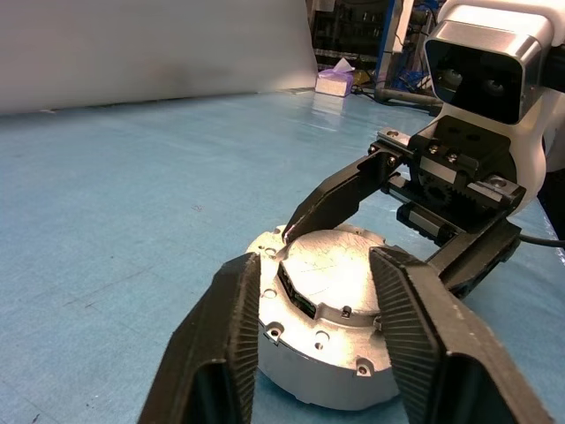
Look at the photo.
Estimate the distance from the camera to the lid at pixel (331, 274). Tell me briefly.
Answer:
Around 5.9 in.
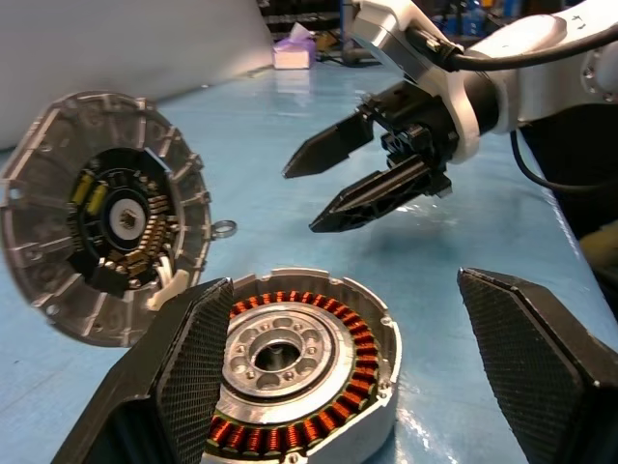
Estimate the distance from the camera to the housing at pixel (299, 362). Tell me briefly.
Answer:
Around 5.5 in.
